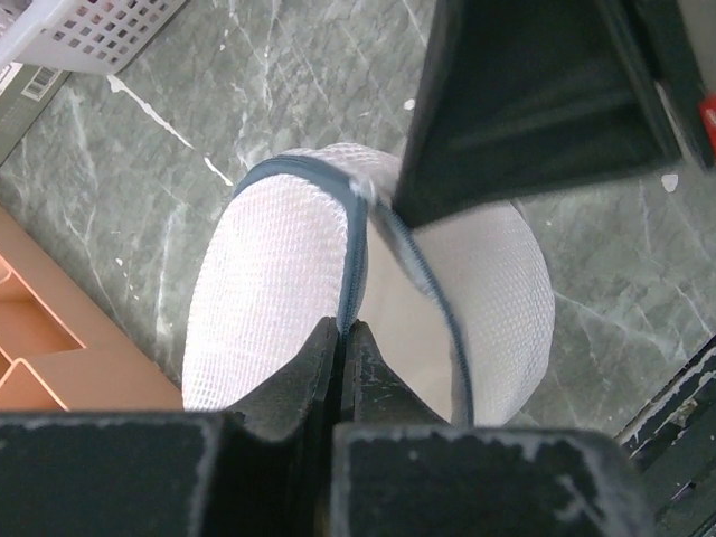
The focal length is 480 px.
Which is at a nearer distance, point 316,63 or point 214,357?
point 214,357

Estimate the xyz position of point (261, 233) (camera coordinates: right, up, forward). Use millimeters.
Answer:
(-35, 13, 178)

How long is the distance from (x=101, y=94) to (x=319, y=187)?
300mm

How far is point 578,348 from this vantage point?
0.278m

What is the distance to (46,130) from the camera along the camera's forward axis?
38.4 cm

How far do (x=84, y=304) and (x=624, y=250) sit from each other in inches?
14.36

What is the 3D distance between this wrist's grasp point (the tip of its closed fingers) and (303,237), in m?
0.037

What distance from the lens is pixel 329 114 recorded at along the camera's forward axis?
0.323 metres

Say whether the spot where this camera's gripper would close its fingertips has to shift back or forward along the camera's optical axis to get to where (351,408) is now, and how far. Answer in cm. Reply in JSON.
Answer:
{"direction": "back", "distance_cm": 6.9}

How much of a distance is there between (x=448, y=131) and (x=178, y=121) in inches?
11.16

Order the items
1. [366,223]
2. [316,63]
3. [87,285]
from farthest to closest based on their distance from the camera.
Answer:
[87,285] → [316,63] → [366,223]

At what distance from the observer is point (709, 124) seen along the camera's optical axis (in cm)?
9.2

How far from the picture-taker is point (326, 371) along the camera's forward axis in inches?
3.86

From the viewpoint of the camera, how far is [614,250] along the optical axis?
0.275m

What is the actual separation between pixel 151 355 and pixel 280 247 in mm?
228

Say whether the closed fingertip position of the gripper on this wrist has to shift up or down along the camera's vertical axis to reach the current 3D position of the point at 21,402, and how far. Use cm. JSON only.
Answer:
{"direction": "down", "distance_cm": 6.3}

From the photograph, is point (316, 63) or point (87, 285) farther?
point (87, 285)

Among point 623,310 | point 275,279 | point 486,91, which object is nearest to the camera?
point 486,91

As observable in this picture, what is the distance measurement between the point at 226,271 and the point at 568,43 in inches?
5.33

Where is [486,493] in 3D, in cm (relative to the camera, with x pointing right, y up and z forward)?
(0.8, -1.5, 3.1)

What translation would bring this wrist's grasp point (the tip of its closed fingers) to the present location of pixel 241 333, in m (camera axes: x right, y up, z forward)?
(-0.040, -0.005, 0.027)

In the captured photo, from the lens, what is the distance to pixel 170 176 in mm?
353

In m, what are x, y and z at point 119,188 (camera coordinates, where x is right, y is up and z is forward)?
(-0.179, 0.060, 0.364)

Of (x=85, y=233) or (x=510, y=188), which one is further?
(x=85, y=233)

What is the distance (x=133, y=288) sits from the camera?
35.7cm

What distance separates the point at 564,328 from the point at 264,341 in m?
0.189

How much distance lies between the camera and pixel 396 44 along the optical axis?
31.3 cm
